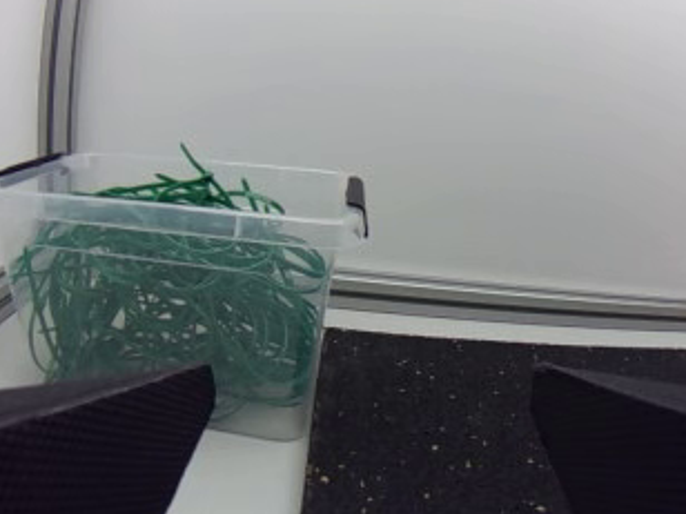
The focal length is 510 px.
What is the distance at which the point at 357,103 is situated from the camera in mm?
578

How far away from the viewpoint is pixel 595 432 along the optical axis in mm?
75

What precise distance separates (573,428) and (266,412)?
297 millimetres

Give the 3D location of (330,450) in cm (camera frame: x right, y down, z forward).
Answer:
(-1.0, 13.7, 33.9)

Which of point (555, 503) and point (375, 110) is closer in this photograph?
point (555, 503)

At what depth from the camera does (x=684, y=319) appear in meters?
0.610

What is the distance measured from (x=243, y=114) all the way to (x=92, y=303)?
0.338 m

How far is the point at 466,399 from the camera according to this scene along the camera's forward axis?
41.4 cm

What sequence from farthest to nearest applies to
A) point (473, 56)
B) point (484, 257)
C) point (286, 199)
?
point (484, 257), point (473, 56), point (286, 199)

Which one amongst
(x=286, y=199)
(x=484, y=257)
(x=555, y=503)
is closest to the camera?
(x=555, y=503)

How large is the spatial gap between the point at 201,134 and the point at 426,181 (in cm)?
28.3

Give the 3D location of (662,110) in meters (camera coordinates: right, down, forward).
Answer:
(0.427, -0.196, 0.559)

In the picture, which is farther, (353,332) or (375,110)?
(375,110)

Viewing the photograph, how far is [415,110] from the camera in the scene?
22.75 inches

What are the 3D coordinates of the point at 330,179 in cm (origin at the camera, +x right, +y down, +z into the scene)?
(-1.1, -7.0, 45.3)

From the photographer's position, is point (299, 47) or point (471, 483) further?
point (299, 47)

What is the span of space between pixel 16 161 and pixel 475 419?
573 millimetres

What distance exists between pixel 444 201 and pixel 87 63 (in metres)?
0.497

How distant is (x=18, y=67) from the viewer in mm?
478

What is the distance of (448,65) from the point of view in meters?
0.559

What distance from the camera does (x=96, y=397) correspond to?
0.216 ft

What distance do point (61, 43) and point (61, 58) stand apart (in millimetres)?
20

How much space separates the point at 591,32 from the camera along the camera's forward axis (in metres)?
0.533
